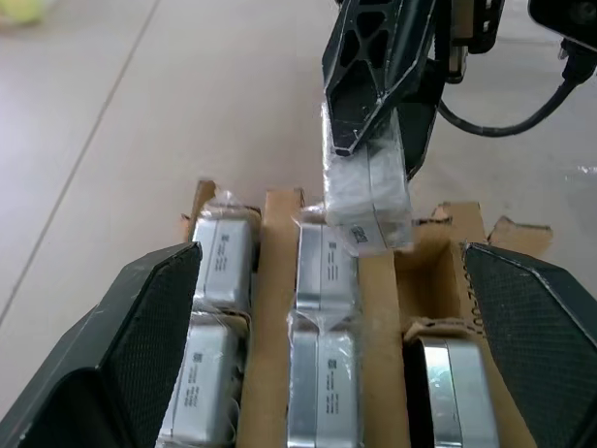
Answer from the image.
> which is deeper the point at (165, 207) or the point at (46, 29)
point at (46, 29)
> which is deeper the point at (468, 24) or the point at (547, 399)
point at (468, 24)
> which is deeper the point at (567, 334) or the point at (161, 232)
point at (161, 232)
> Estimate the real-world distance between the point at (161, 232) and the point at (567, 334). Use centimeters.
19.5
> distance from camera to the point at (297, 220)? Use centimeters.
17.5
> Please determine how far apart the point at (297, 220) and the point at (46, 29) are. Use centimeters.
30.0
